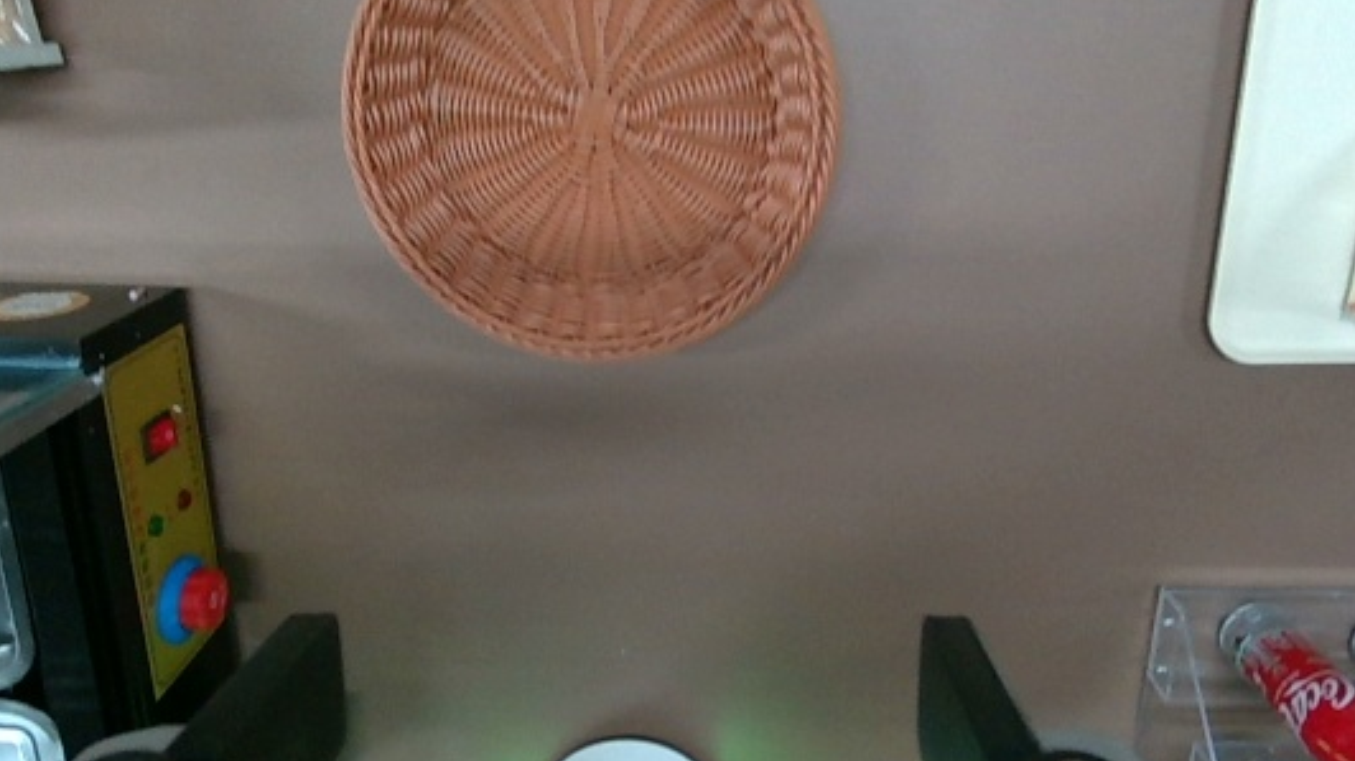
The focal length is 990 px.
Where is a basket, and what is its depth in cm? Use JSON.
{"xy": [594, 113], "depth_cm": 62.1}
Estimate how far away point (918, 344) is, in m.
0.678
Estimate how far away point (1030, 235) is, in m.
0.655
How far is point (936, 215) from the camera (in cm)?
65.2
